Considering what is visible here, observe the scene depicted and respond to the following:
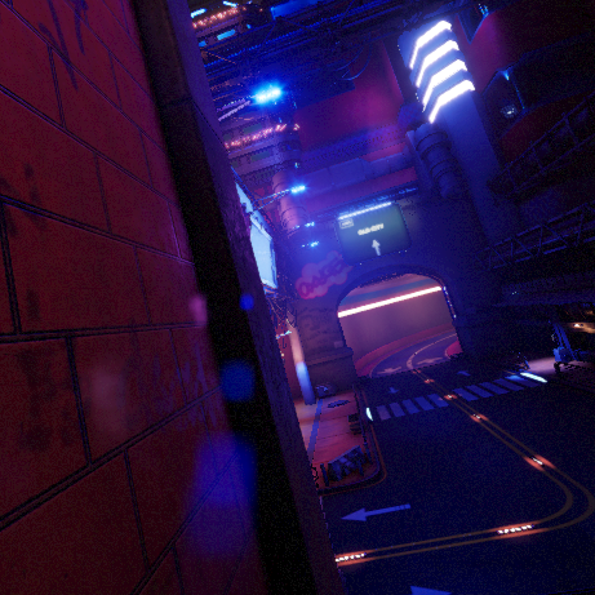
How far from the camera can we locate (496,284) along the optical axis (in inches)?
1833

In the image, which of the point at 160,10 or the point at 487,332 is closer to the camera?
the point at 160,10

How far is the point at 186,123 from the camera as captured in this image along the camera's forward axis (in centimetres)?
343

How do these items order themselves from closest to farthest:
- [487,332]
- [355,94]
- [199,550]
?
[199,550], [487,332], [355,94]

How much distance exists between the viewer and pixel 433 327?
271 ft

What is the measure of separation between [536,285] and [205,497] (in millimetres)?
41017

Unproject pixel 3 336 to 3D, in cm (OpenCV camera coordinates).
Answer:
(-93, 12, 122)

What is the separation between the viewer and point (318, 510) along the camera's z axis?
166 inches

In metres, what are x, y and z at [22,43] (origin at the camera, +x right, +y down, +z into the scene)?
(-1.25, -1.16, 1.65)

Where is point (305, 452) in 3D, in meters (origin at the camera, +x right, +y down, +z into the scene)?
(0.05, 1.53, 4.38)

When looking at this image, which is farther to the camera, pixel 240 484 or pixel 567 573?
pixel 567 573

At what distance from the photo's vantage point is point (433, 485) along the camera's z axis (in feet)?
66.1

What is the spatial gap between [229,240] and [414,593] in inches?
556

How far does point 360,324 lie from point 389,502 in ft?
162

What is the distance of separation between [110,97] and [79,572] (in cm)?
251

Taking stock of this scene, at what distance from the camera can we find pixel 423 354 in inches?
2394

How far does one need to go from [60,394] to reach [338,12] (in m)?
65.0

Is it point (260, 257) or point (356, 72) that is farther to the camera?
point (356, 72)

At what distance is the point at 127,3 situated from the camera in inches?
131

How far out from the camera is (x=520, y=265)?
39.4 m

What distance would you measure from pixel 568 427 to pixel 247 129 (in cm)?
5337

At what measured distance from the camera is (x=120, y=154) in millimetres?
2422

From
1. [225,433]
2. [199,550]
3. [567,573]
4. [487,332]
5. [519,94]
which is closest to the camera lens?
[199,550]
